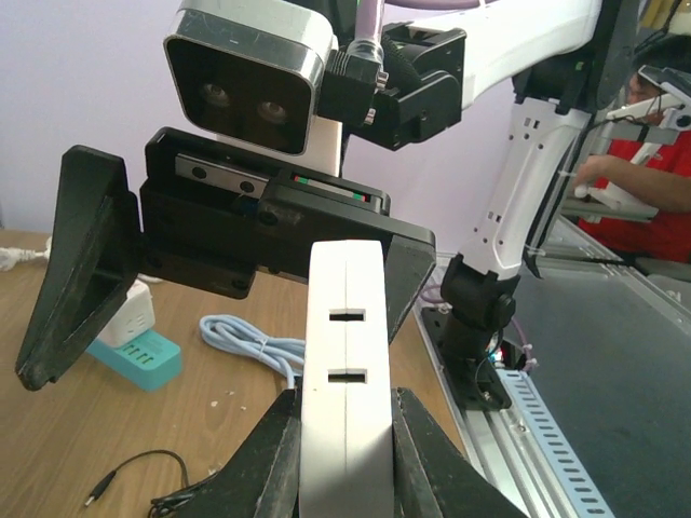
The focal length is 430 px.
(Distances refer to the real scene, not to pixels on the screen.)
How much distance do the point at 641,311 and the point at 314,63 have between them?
0.91 meters

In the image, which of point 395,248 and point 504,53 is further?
point 504,53

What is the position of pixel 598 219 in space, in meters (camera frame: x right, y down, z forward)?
(0.819, -0.141, 1.350)

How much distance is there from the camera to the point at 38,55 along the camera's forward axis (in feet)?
2.06

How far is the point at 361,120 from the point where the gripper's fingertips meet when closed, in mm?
89

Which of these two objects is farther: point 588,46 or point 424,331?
point 424,331

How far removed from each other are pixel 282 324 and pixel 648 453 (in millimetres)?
472

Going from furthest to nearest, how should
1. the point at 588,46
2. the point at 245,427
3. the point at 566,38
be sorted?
the point at 245,427 > the point at 588,46 > the point at 566,38

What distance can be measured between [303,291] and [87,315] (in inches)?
20.43

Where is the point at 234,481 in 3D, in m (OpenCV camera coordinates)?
(-0.015, 0.030, 0.057)

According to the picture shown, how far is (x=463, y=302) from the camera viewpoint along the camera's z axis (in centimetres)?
51.9

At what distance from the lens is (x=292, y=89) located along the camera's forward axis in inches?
4.48

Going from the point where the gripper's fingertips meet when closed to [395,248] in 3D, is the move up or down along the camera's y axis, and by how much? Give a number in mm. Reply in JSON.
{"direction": "up", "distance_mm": 40}

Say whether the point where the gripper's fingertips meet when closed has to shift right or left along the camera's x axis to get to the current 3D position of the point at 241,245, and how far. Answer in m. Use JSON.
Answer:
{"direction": "left", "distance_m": 0.045}

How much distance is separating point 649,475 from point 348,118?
0.54 m

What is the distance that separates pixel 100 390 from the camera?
0.45 metres

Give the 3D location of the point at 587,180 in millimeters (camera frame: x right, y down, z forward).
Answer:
(804, -273, 1384)

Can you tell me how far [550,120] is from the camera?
0.42 meters

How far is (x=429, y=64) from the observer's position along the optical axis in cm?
25.0

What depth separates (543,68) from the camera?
0.41m

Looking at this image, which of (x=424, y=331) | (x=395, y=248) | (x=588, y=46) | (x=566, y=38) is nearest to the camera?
(x=395, y=248)

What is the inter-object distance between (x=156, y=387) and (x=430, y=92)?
40.6cm

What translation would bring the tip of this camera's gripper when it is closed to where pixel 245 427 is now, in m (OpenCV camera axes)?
(-0.102, 0.135, 0.339)

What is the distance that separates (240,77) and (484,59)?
24.2 cm

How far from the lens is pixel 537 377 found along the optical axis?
1.890 feet

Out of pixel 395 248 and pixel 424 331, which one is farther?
pixel 424 331

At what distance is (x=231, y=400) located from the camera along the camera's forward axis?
1.511ft
